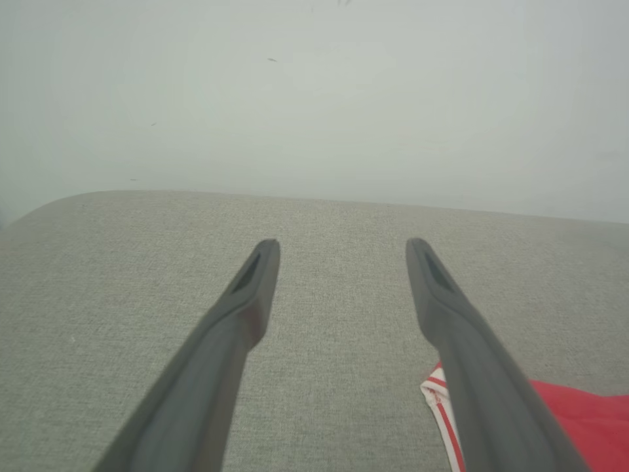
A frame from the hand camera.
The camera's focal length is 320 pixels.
camera range to the surface at (323, 246) ... 349 mm
the surface at (242, 139) distance from lens ... 588 mm
camera distance the surface at (425, 396) minus the surface at (198, 351) ... 138 mm
the surface at (464, 358)-the surface at (294, 51) closer to camera ... the surface at (464, 358)
